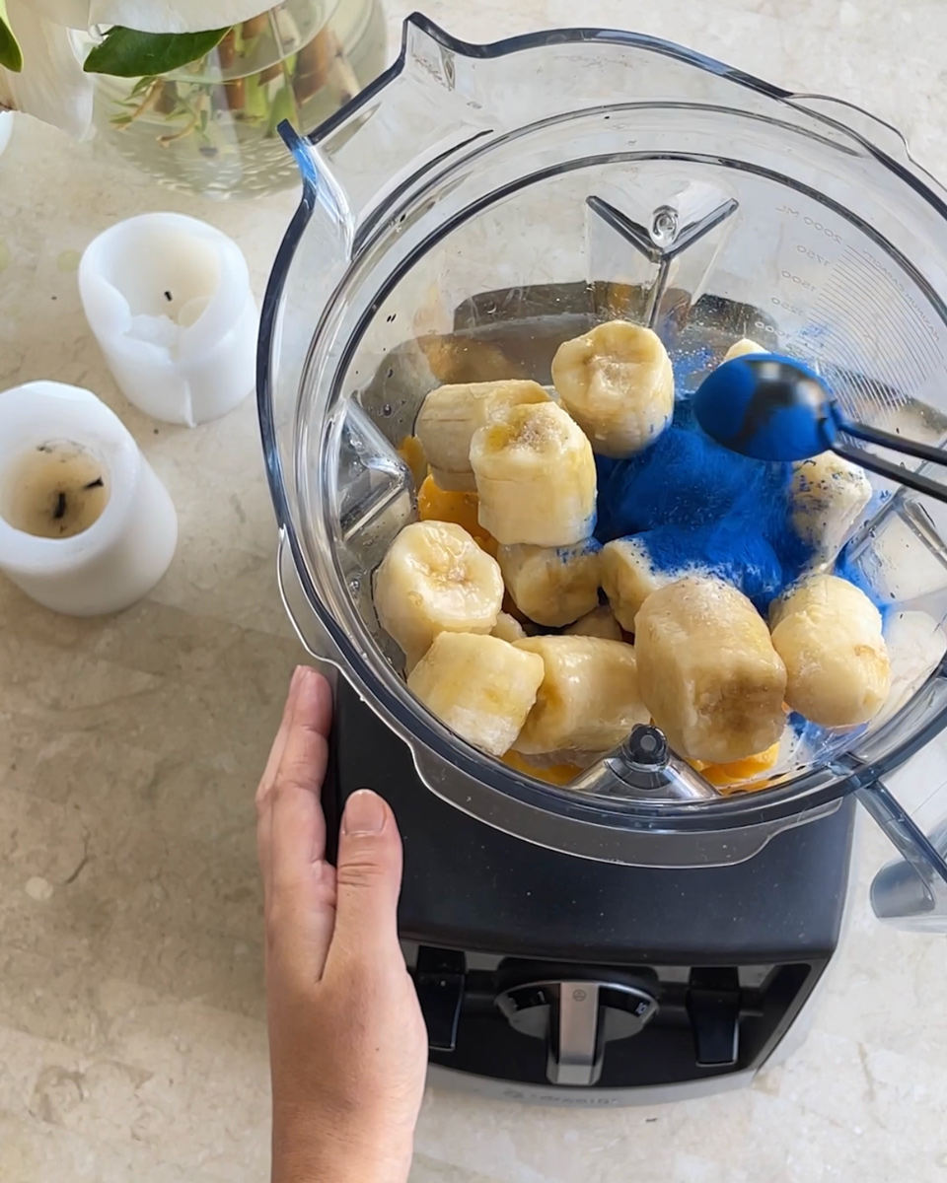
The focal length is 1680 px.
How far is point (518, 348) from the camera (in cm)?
69.7
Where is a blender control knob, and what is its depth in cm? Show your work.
Location: (576, 1022)
Opposite edges: (509, 1023), (650, 1017)
Size in the image = sqrt((650 - 509)^2 + (1023 - 1017)^2) = 141 px
True size ≈ 5.5 cm
Distance = focal length * true size / size in the image = 1680 * 5.5 / 141 = 65.5 cm
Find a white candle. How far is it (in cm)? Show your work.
Location: (172, 314)
Opposite edges: (131, 218), (214, 416)
Size in the image = sqrt((214 - 131)^2 + (416 - 218)^2) = 215 px
True size ≈ 9.8 cm
Distance = focal length * true size / size in the image = 1680 * 9.8 / 215 = 76.6 cm
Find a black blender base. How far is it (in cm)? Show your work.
Location: (594, 941)
Opposite edges: (331, 832), (807, 999)
Size in the image = sqrt((807 - 331)^2 + (999 - 832)^2) = 504 px
True size ≈ 18.7 cm
Distance = focal length * true size / size in the image = 1680 * 18.7 / 504 = 62.3 cm
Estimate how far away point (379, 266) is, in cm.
65.3
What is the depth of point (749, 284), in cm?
70.9
